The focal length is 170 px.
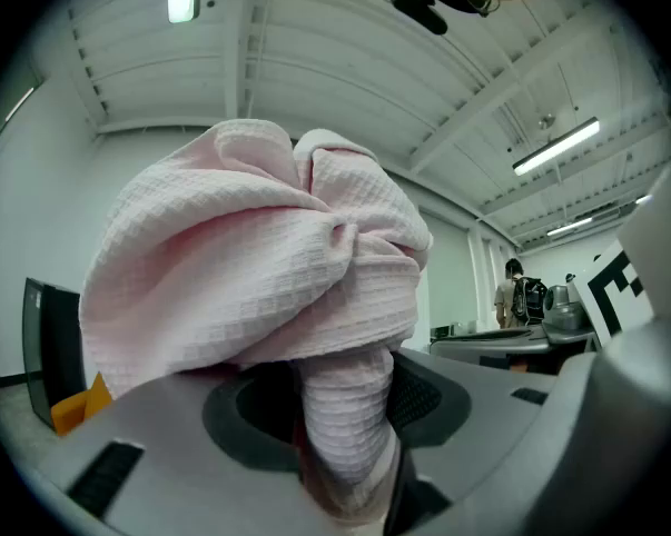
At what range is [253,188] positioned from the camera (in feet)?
0.202

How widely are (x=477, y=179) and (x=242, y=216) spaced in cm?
314.3

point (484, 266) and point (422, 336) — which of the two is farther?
point (484, 266)

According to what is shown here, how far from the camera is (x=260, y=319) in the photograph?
0.179ft

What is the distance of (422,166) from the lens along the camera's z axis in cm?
168.8

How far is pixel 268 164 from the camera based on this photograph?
0.244ft

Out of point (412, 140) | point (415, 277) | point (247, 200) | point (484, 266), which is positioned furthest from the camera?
point (484, 266)

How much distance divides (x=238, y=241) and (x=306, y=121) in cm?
196.7

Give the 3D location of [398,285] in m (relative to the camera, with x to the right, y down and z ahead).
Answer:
(0.029, 0.008, 0.073)

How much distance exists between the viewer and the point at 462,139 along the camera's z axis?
4.485ft

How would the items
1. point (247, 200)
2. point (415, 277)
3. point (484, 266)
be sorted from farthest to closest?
1. point (484, 266)
2. point (415, 277)
3. point (247, 200)

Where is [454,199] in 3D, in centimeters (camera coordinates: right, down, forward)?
(177.4, -101.8, 208.5)

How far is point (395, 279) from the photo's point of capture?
0.238ft

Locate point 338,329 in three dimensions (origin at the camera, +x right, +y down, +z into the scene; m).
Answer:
(0.001, 0.023, 0.061)

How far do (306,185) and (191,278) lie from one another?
75 millimetres

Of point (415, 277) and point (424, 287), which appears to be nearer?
point (415, 277)

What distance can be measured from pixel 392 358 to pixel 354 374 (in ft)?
0.067

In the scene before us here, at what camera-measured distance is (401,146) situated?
1.654 metres

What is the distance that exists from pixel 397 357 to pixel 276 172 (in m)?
0.109

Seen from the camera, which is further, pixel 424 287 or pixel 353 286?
pixel 424 287

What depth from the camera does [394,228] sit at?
82mm

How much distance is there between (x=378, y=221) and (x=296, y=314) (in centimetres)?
5.8

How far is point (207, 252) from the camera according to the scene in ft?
0.202
